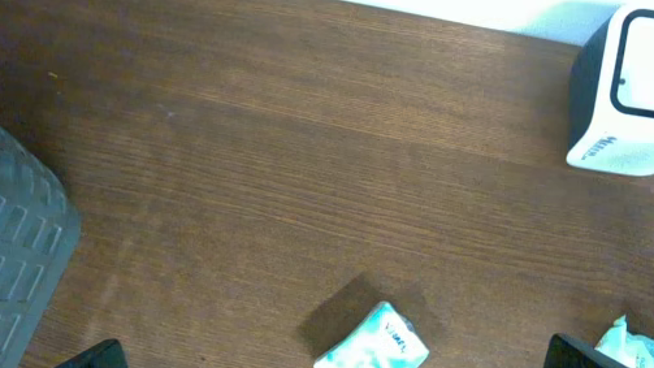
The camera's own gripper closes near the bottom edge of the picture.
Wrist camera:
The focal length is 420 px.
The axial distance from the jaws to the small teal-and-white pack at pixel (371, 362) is 164mm.
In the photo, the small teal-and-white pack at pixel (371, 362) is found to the right of the gripper.
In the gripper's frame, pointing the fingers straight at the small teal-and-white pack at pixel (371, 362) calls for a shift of 24mm to the right and 168mm down.
